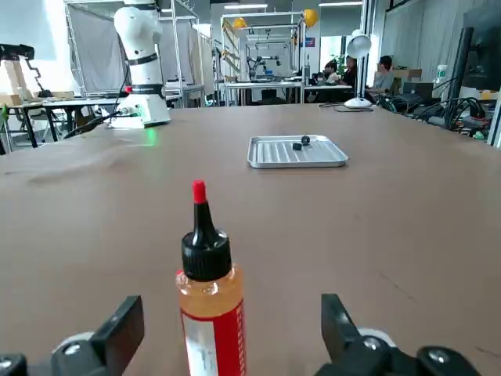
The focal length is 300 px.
Q1. Euclidean distance, fingertips → the oil bottle near column 207, row 298?
A1. 0.024 metres.

